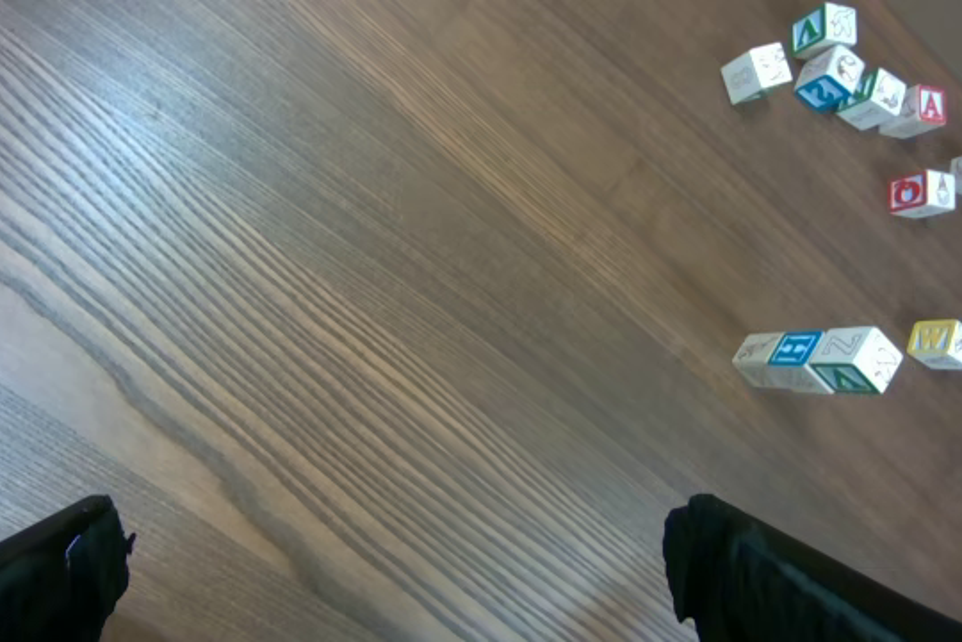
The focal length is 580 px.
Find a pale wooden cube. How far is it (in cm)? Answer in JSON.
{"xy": [923, 197], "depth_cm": 46.1}
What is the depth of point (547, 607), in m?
0.374
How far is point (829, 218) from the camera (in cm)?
46.6
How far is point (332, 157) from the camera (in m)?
0.361
